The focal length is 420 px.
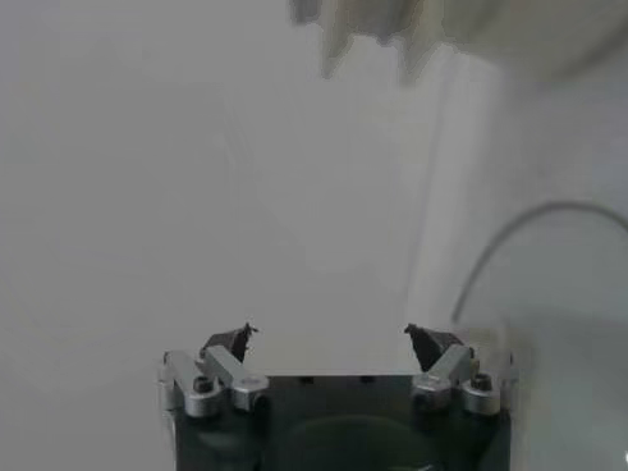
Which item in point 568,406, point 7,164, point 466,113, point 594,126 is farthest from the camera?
point 7,164

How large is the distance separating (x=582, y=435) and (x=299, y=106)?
1.559ft

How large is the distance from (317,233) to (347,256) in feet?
0.180

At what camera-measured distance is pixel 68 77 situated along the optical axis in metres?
0.533

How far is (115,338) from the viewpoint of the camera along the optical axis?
1.851 feet

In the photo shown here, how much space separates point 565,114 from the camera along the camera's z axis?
0.981 ft

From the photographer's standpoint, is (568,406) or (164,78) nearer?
(568,406)

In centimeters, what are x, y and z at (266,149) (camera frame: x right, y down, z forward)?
(-6.5, -11.7, 57.2)

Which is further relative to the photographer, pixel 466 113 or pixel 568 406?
pixel 466 113

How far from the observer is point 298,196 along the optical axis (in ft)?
1.916

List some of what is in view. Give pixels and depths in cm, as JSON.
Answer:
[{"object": "cover", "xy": [563, 277], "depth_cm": 27.0}]

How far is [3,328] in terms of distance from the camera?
542 millimetres

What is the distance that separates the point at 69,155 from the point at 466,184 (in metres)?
0.490

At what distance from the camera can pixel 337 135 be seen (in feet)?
1.912

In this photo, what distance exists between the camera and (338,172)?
58.8 cm

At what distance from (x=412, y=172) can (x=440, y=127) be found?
7.4cm

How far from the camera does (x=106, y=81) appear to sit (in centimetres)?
53.9

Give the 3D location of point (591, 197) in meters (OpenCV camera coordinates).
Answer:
(0.172, -0.023, 0.261)
